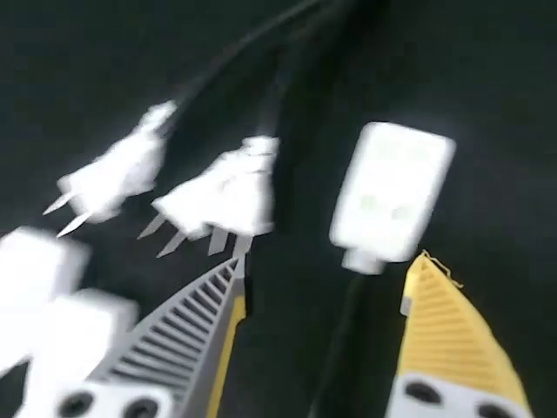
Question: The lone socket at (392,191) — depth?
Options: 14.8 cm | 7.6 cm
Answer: 14.8 cm

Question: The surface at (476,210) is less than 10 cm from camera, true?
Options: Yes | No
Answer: No

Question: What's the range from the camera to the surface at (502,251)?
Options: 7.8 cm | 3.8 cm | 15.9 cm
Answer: 15.9 cm

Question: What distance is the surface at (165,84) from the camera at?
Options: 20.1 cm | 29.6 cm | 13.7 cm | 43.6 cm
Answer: 20.1 cm

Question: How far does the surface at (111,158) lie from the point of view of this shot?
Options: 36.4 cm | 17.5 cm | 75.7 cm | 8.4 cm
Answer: 17.5 cm

